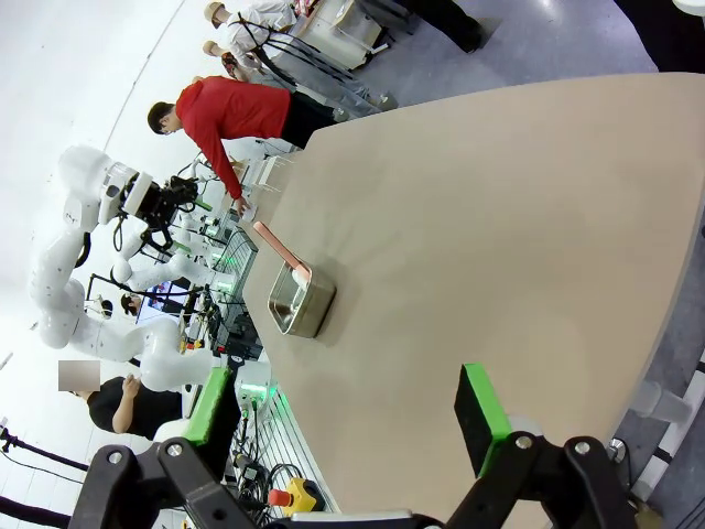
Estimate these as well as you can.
pixel (42,133) depth (from camera): 3.43 m
pixel (458,499) camera depth: 0.33 m
pixel (41,176) or pixel (257,23) in front: pixel (257,23)
farther object (pixel (165,158) | pixel (253,493)): pixel (165,158)
viewer distance to pixel (630,229): 0.28 m
Euclidean pixel (257,23)–pixel (630,229): 3.03 m
